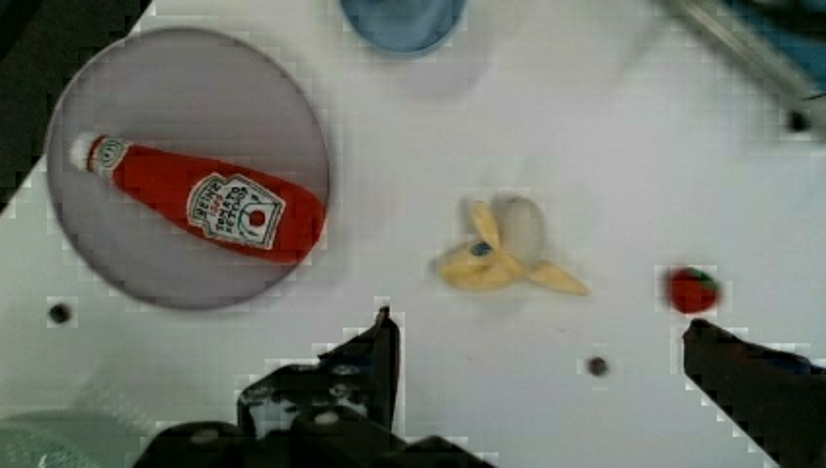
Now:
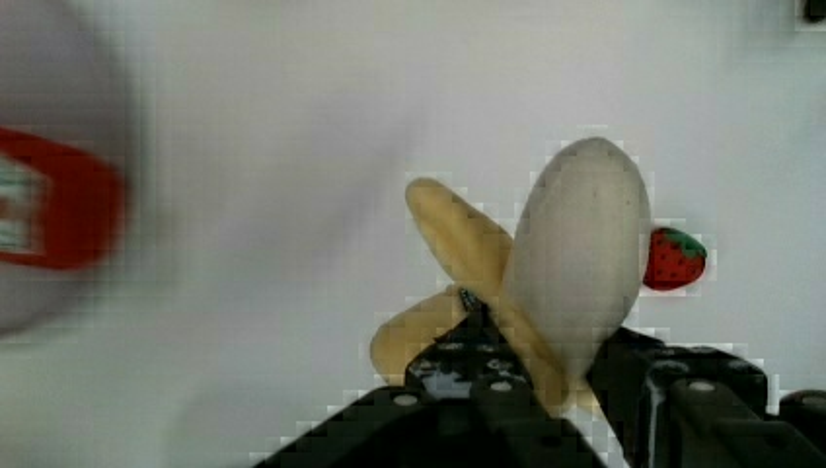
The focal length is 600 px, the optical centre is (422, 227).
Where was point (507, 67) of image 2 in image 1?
[393, 94]
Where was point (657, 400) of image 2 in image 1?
on the gripper
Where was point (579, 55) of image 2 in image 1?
[441, 90]
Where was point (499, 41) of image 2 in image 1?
[389, 76]
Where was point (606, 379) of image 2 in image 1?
on the gripper
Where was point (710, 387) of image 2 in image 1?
on the gripper
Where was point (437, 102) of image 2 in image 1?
[345, 114]
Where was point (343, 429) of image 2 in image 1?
on the gripper
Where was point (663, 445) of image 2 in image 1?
on the gripper
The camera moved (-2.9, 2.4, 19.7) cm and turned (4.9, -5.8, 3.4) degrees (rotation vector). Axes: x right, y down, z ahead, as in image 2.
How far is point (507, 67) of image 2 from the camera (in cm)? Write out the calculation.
Same point in image 1: (393, 94)
Lens distortion: small
Corrected for the turn = (393, 94) rotated by (-4.9, 5.8, -3.4) degrees = (448, 147)
Parallax in y = 147 - 67 = 80 px
Pixels from centre = 147 - 227 = -80 px
Depth = (focal length × move down - pixels from centre × move ahead) / parallax = (600 × 2.4 - (-80) × 19.7) / 80 = (1440 - (-1576)) / 80 = 3016 / 80 = 37.7 cm
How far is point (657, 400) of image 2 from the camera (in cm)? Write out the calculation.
Same point in image 1: it moves with the camera, so can't triangulate
Depth ≈ 12.5 cm
